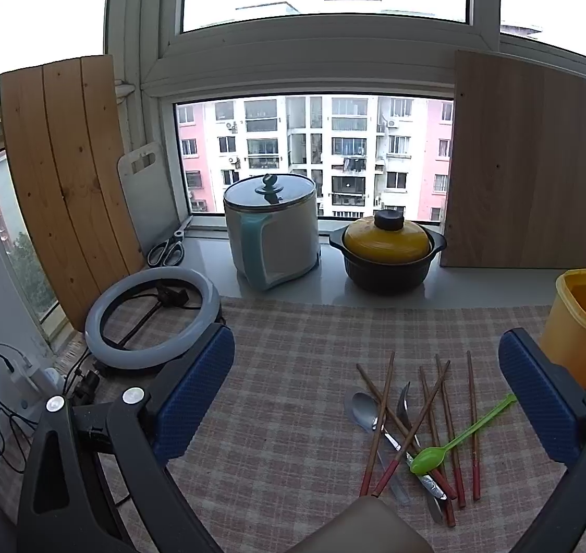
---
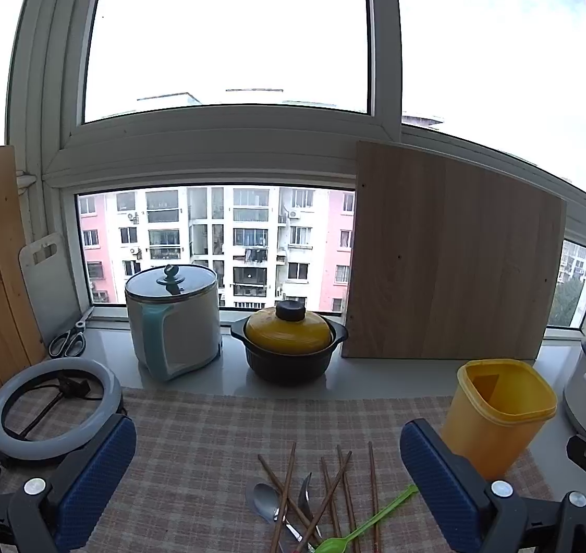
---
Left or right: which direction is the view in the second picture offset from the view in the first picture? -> right
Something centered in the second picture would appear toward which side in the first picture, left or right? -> right
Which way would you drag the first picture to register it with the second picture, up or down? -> down
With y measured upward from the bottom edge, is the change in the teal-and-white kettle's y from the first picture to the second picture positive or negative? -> negative
